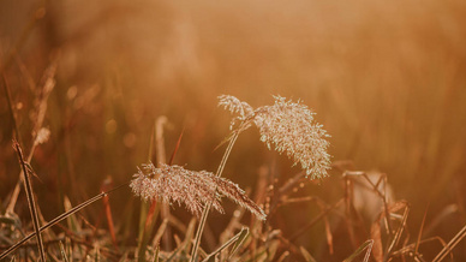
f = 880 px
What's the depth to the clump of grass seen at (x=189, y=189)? ~39.9 inches.
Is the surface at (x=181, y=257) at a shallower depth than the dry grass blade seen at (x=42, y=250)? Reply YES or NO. NO.
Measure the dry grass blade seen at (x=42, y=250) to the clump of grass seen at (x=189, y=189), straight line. ~8.3 inches.
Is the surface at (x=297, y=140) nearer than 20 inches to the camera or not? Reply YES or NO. NO.
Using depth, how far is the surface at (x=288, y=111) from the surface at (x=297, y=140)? ~1.5 inches.
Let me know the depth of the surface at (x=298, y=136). ~41.8 inches.
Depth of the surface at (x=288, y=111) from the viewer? ~42.1 inches.
